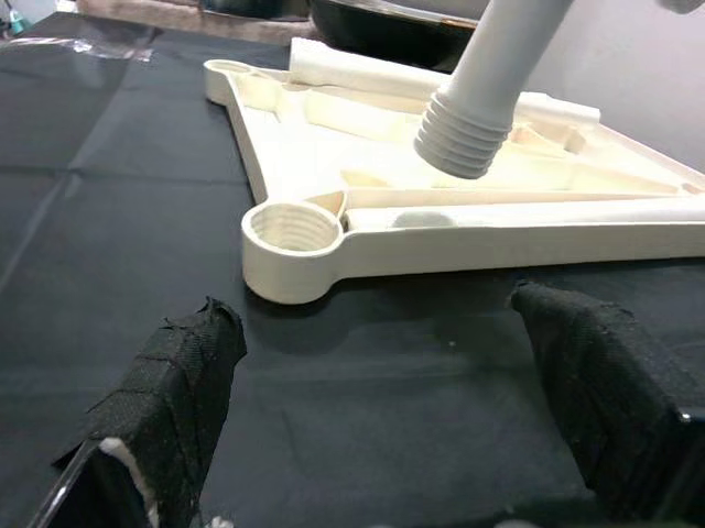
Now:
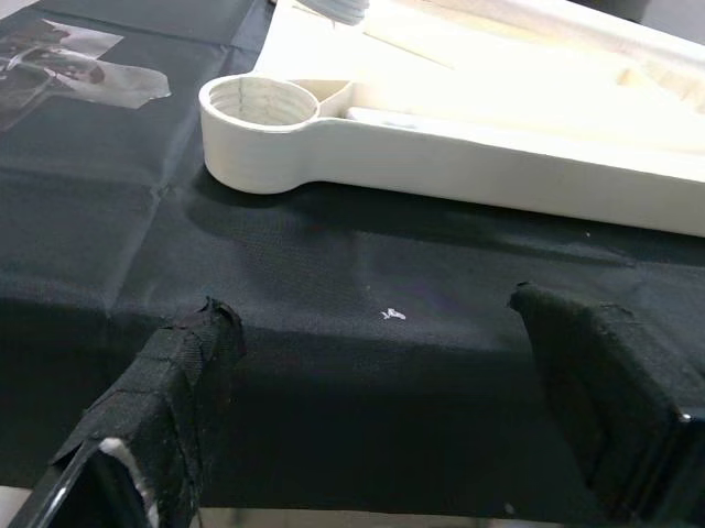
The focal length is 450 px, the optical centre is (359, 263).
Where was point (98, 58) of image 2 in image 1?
out of view
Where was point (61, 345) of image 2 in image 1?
out of view
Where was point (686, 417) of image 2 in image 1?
on the gripper
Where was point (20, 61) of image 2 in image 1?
out of view
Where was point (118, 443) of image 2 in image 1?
on the gripper
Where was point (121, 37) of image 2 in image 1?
out of view
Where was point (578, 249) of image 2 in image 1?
[435, 359]
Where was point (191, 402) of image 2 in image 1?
on the gripper
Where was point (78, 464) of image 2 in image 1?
on the gripper
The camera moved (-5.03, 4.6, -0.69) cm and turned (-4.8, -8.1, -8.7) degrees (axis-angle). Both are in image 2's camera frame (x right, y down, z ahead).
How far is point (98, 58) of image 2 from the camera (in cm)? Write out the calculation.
Match in image 1: out of view, so can't triangulate
Depth by eye ≈ 27.2 cm
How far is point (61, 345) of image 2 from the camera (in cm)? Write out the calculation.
Match in image 1: out of view, so can't triangulate
Depth by eye ≈ 14.4 cm
